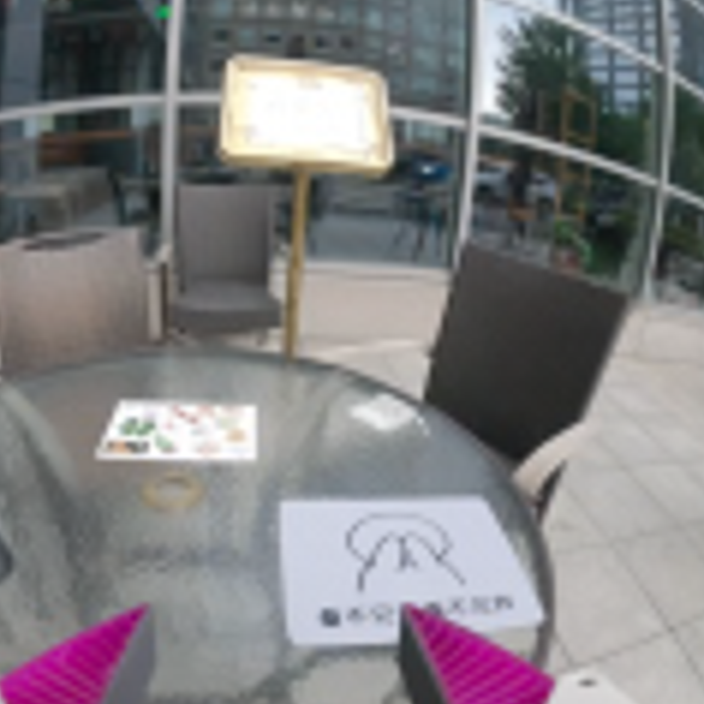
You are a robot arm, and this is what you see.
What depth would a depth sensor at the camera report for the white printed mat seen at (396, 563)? 520 millimetres.
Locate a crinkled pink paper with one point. I don't see any crinkled pink paper in this image.
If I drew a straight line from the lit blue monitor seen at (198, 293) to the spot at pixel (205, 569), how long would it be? I can't spot any lit blue monitor.
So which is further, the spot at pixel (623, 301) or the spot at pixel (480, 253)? The spot at pixel (480, 253).
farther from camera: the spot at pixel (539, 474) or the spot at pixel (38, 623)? The spot at pixel (539, 474).
